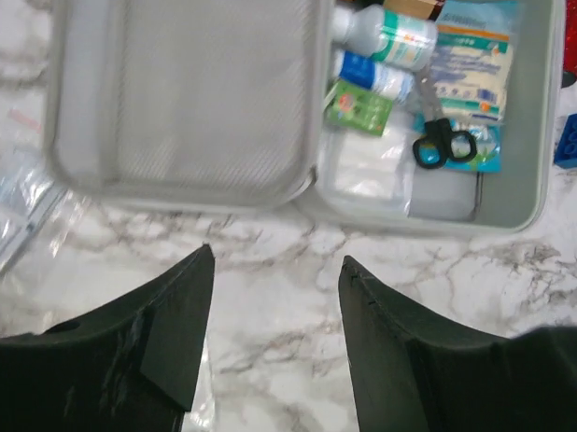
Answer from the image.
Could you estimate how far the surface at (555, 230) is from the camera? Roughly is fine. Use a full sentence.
The range from the camera to the surface at (555, 230) is 17 inches.
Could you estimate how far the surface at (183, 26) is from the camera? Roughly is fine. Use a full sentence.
The range from the camera to the surface at (183, 26) is 11 inches.
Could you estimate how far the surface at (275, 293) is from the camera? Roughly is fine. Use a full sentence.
The range from the camera to the surface at (275, 293) is 14 inches.
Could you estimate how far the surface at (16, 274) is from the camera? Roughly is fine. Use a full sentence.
The range from the camera to the surface at (16, 274) is 12 inches.
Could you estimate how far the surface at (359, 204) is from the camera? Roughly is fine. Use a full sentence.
The range from the camera to the surface at (359, 204) is 14 inches.
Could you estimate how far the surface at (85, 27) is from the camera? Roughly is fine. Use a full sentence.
The range from the camera to the surface at (85, 27) is 12 inches.
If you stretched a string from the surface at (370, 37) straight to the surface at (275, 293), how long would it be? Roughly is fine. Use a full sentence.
Measured in 3D, the distance from the surface at (370, 37) to the surface at (275, 293) is 10 inches.
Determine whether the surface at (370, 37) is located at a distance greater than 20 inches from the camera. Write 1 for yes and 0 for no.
0
